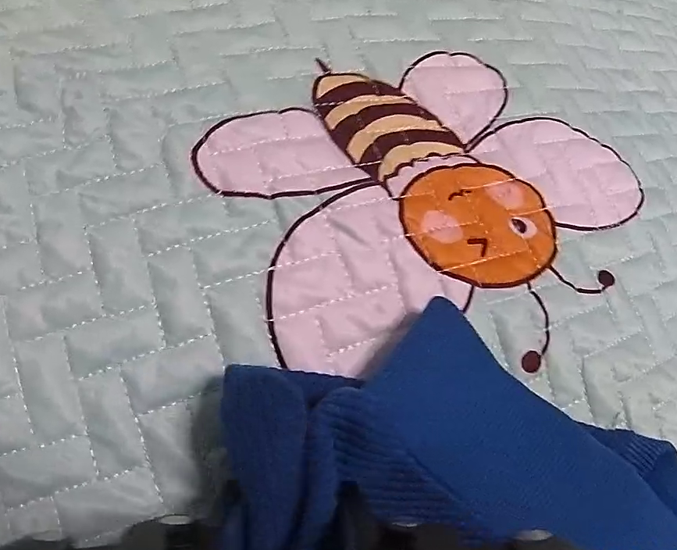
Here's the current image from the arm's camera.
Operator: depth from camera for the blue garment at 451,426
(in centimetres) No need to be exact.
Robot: 16 cm
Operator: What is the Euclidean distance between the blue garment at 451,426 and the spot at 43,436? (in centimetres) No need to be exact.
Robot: 12 cm
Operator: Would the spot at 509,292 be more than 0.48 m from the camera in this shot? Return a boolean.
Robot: False
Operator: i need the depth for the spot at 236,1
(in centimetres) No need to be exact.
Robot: 23 cm
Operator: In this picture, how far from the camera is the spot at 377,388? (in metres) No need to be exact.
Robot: 0.17 m
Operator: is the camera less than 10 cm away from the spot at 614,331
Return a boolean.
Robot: False
